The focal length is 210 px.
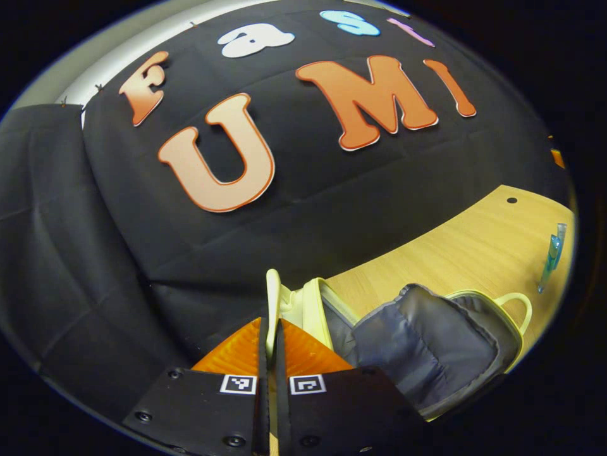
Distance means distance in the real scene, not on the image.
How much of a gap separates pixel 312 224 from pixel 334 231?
3.05 inches

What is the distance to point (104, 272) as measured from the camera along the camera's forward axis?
39.4 cm

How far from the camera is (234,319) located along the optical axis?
28.04 inches

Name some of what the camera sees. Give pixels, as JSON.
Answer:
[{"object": "suitcase", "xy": [435, 342]}]

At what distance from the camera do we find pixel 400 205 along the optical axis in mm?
617

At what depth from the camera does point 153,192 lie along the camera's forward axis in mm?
511

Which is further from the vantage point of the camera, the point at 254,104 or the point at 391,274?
the point at 391,274

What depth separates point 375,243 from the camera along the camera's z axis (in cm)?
67.3

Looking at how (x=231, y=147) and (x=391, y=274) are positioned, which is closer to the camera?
(x=231, y=147)

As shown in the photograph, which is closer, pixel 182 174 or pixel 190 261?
pixel 182 174

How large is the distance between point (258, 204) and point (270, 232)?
0.103m

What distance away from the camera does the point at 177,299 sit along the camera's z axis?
63.0 centimetres

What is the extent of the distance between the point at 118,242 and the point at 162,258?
0.192 metres

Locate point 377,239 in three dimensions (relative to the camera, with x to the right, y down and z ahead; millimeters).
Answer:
(255, 44, 666)

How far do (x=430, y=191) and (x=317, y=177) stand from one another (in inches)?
16.53

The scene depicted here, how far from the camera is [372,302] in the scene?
52.2cm

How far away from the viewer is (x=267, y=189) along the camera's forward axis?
55.2 centimetres

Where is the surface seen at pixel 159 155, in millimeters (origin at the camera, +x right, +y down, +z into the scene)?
(-434, -264, 474)
